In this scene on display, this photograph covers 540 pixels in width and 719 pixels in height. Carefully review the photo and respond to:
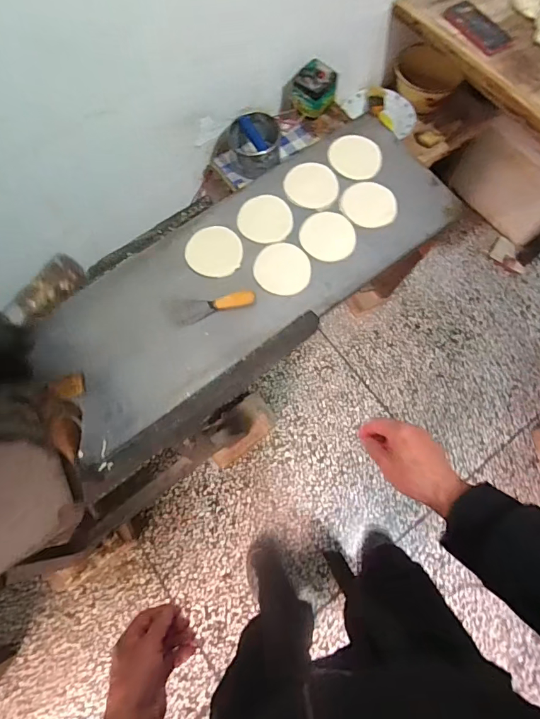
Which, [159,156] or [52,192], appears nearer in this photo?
[52,192]

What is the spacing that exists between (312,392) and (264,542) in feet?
1.62

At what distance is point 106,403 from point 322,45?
41.41 inches

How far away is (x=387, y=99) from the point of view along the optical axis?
1199mm

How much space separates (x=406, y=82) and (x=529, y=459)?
1.22 metres

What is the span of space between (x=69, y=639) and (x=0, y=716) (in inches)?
9.21

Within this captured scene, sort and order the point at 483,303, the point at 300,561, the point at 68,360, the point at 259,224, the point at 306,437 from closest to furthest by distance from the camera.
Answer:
the point at 68,360 < the point at 259,224 < the point at 300,561 < the point at 306,437 < the point at 483,303

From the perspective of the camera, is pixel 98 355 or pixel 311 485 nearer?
pixel 98 355

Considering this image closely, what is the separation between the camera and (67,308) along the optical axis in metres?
0.84

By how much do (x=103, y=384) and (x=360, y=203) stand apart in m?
0.66

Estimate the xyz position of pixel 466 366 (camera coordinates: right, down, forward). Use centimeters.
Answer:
(68.8, 2.6, 148.5)

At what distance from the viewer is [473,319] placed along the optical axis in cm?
154.4

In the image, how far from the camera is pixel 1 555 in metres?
0.49

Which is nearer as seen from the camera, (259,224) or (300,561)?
(259,224)

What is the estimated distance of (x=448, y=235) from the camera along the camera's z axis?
1.61 meters

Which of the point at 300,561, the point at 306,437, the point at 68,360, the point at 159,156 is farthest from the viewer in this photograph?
the point at 306,437

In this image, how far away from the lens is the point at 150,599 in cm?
124.3

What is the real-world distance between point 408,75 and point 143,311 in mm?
1037

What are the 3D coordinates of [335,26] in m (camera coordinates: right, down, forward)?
(0.167, -0.852, 1.071)

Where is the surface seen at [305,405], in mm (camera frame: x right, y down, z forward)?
(119, 156, 1436)

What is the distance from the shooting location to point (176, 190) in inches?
45.48

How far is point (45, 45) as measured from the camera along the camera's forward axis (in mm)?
803

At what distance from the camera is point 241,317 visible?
0.87 m
